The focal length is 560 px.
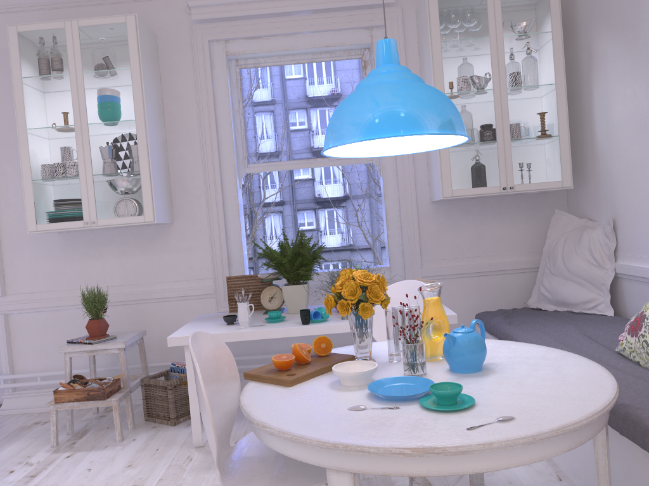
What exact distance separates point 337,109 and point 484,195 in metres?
1.75

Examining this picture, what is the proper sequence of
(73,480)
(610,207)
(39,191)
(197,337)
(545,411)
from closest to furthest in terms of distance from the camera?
(545,411), (197,337), (73,480), (610,207), (39,191)

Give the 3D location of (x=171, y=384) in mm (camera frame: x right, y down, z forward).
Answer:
(-923, 854, 3389)

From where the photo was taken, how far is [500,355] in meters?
1.98

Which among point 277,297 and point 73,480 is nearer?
point 73,480

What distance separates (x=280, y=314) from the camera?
10.2 ft

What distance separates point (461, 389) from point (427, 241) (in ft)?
8.15

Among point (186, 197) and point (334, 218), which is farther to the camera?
point (334, 218)

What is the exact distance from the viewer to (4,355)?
13.0 feet

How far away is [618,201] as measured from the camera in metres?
3.21

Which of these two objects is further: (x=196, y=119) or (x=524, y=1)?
(x=196, y=119)

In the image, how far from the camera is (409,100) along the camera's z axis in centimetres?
192

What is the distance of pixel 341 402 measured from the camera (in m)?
1.60

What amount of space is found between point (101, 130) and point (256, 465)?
256cm

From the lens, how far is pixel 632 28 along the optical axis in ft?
9.58

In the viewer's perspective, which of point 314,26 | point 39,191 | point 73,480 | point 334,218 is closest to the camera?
point 73,480

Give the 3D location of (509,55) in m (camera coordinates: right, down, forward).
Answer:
(1.14, -1.16, 3.47)

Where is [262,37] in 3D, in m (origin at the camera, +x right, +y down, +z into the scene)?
(-0.43, -1.43, 3.91)

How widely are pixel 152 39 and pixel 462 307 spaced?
280 centimetres

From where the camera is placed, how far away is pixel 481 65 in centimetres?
348

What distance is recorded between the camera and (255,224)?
5.22 metres

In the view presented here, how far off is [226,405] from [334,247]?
5.47 meters

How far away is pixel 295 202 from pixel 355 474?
602cm
